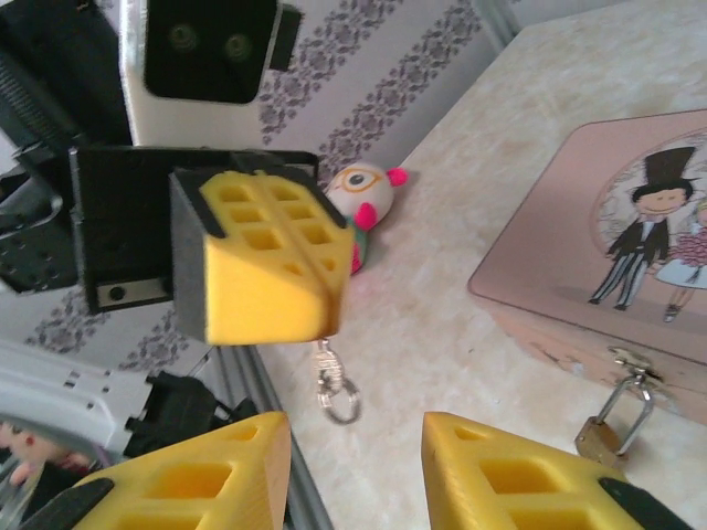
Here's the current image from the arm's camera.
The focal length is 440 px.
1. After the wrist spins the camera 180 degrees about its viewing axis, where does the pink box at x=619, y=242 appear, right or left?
Left
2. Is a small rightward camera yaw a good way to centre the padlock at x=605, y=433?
Yes
